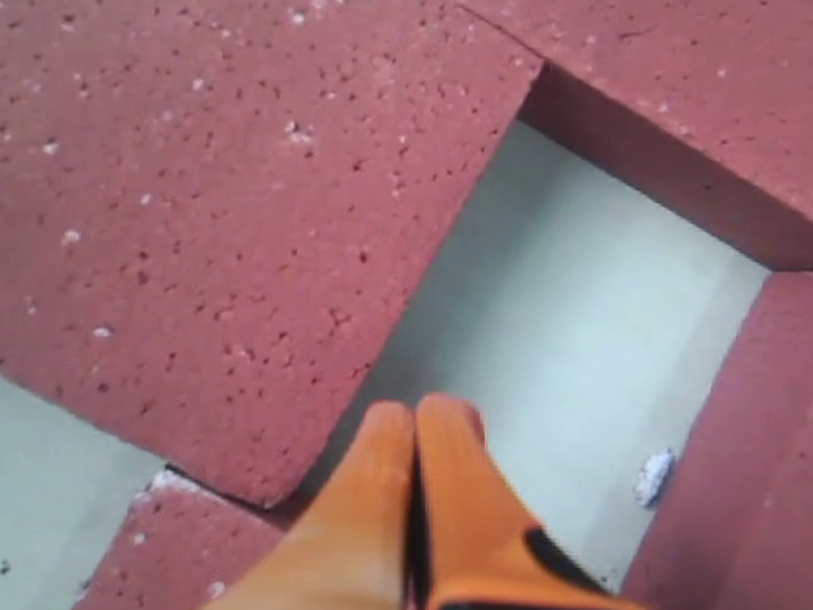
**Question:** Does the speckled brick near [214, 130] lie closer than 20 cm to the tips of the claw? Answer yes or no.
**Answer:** yes

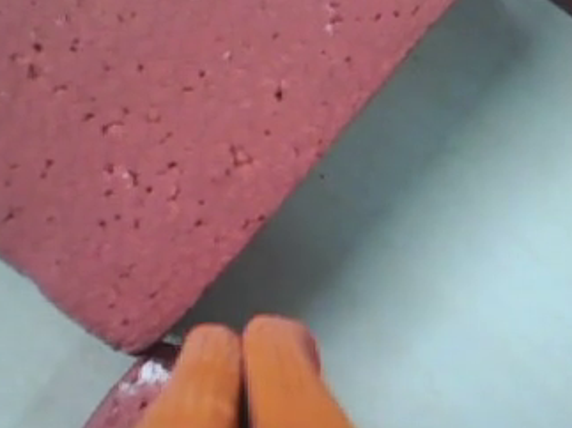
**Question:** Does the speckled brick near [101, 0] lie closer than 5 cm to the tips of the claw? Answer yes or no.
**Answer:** no

